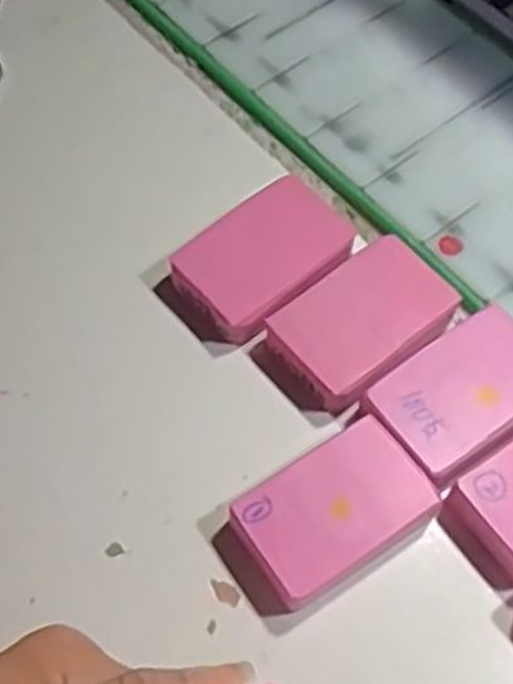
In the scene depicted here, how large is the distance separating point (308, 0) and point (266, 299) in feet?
0.605

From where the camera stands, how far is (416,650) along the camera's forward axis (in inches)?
12.19

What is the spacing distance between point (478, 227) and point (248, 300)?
0.110m

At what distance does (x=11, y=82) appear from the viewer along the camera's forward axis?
0.438 metres

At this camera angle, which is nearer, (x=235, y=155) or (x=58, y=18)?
(x=235, y=155)

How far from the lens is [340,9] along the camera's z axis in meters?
0.456

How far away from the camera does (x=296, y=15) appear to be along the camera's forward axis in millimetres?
451

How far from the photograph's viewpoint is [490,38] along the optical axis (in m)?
0.452

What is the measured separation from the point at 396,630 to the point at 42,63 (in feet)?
1.058

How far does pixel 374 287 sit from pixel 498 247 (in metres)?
0.063

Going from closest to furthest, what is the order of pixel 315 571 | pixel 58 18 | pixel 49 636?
pixel 49 636
pixel 315 571
pixel 58 18

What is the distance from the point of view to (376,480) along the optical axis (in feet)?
1.055

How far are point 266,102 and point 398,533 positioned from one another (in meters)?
0.216

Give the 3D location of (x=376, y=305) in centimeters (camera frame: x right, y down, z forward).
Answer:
(4.8, -1.4, 35.7)

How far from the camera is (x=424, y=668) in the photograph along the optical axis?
30.7cm

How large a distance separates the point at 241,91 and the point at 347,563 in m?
0.235

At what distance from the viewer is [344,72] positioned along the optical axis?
1.419 ft

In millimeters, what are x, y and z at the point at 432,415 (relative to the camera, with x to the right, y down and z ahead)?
(67, 28, 333)

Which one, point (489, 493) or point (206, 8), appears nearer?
point (489, 493)

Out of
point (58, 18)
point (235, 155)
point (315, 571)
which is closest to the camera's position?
point (315, 571)

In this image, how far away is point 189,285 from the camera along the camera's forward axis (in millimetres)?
363

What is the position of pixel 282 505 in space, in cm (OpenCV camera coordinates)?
(1.0, 6.0, 31.5)

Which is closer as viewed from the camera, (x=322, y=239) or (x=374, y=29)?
(x=322, y=239)
